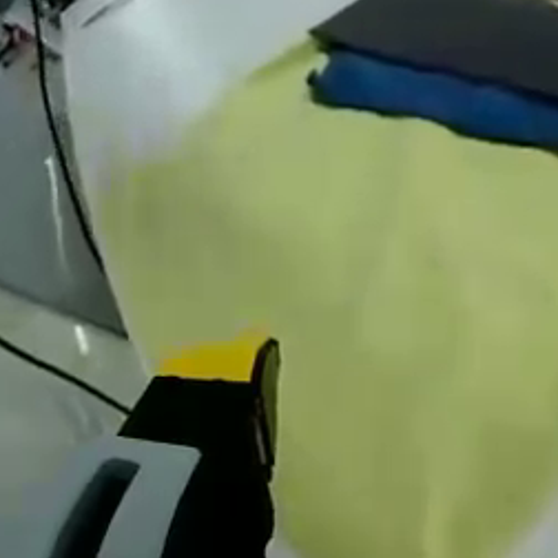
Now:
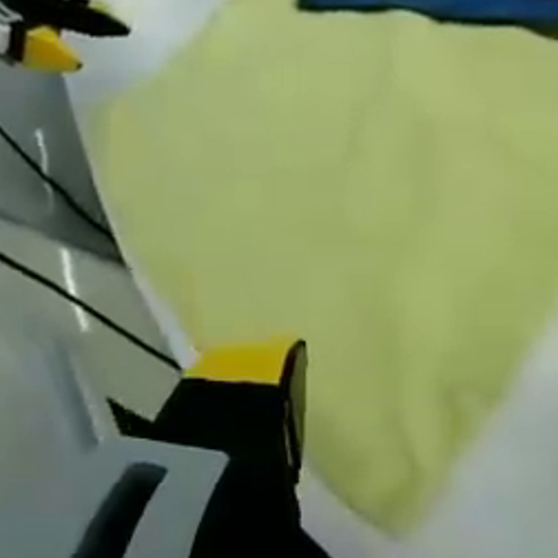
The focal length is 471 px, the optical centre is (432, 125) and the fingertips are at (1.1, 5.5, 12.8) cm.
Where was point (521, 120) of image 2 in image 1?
[543, 263]
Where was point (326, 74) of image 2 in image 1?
[342, 188]
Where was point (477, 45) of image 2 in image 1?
[499, 169]
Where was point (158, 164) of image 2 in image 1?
[171, 267]
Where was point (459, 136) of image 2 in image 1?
[479, 277]
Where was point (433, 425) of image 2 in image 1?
[453, 553]
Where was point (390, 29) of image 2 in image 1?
[408, 140]
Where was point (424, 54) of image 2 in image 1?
[443, 175]
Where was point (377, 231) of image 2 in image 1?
[396, 371]
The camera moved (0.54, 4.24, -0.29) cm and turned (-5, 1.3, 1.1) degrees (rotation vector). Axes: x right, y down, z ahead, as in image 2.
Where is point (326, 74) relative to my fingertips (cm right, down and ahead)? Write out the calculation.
In image 1: (342, 188)
Lens distortion: small
Corrected for the turn = (342, 188) rotated by (5, -1.3, -1.1) degrees = (332, 149)
Shift in y = 149 - 74 = 75 px
Pixels from centre = 149 - 125 = 24 px
Depth = (focal length * move down - pixels from centre * move ahead) / shift = (471 * 4.24 - 24 * (-0.29)) / 75 = (1997.04 - (-6.96)) / 75 = 2004 / 75 = 26.7 cm
Right of the camera = (x - centre x) * depth / focal length = (326 - 432) * 26.7 / 471 = -6.0 cm
Down from the camera = (y - centre y) * depth / focal length = (74 - 125) * 26.7 / 471 = -2.9 cm
From the fingertips = (right, down, depth) - fingertips = (-6.0, -2.9, 26.7) - (1.1, 5.5, 12.8) = (-7.1, -8.4, 13.9) cm
Would closing now pinch that exact spot? no
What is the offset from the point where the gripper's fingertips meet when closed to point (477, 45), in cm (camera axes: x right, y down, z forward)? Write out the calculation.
In image 1: (499, 169)
Lens distortion: small
Corrected for the turn = (499, 169) rotated by (5, -1.3, -1.1) degrees = (488, 127)
Shift in y = 127 - 45 = 82 px
Pixels from centre = 127 - 125 = 2 px
Depth = (focal length * move down - pixels from centre * move ahead) / shift = (471 * 4.24 - 2 * (-0.29)) / 82 = (1997.04 - (-0.58)) / 82 = 1997.62 / 82 = 24.4 cm
Right of the camera = (x - centre x) * depth / focal length = (477 - 432) * 24.4 / 471 = 2.3 cm
Down from the camera = (y - centre y) * depth / focal length = (45 - 125) * 24.4 / 471 = -4.1 cm
From the fingertips = (right, down, depth) - fingertips = (2.3, -4.1, 24.4) - (1.1, 5.5, 12.8) = (1.2, -9.6, 11.6) cm
Would closing now pinch that exact spot? no
